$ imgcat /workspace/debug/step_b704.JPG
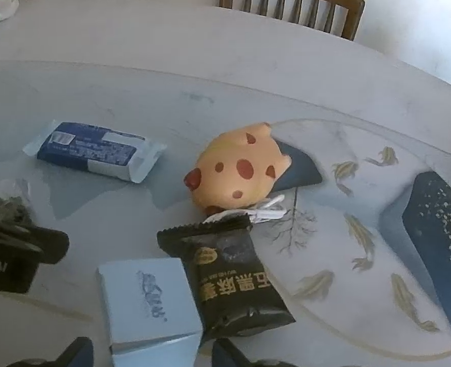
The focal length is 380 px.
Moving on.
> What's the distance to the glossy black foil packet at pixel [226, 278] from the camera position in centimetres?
about 18.0 cm
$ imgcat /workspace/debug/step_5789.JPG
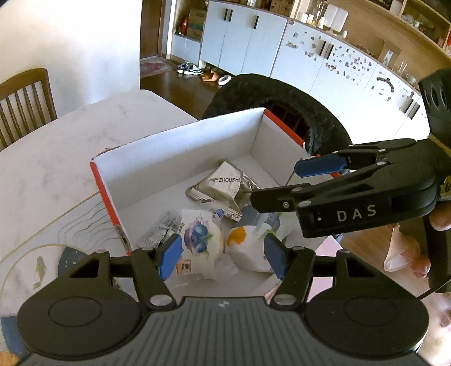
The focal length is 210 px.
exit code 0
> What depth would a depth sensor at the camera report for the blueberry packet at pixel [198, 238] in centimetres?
about 22.4 cm
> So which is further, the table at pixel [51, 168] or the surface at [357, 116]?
the surface at [357, 116]
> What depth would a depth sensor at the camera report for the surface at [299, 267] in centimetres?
about 8.0 cm
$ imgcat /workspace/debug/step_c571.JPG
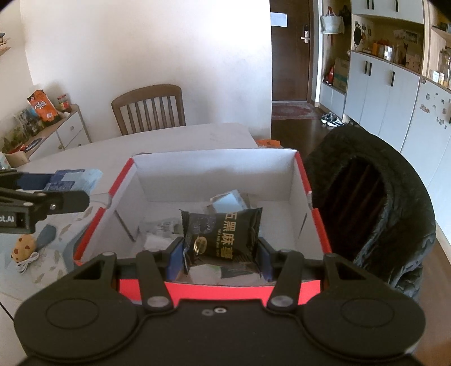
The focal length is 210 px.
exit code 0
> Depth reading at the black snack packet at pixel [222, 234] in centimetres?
about 13.0 cm
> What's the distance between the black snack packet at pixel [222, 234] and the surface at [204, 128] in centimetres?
about 55.5 cm
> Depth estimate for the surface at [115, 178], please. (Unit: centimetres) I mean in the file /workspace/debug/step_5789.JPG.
about 24.7 cm
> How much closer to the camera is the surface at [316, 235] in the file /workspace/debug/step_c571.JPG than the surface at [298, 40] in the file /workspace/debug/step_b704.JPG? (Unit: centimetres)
34.9 cm
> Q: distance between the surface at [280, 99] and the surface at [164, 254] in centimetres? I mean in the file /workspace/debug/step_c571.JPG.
about 315.6 cm
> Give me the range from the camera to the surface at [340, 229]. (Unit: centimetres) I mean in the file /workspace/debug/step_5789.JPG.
about 9.7 cm
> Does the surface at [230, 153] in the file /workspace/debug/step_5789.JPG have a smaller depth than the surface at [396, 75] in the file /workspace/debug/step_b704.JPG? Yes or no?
yes
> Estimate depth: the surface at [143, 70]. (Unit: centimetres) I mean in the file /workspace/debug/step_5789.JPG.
about 223.2 cm
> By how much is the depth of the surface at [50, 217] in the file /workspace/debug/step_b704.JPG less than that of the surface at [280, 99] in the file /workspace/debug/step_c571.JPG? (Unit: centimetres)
255.0 cm
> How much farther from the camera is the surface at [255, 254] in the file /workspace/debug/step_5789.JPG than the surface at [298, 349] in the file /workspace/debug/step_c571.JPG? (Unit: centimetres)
21.7 cm
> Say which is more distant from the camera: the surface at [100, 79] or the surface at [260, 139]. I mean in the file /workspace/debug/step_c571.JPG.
the surface at [260, 139]
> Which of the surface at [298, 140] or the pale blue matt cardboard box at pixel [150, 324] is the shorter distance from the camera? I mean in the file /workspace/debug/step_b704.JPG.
the pale blue matt cardboard box at pixel [150, 324]
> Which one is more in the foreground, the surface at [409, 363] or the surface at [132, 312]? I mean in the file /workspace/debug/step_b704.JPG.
the surface at [132, 312]
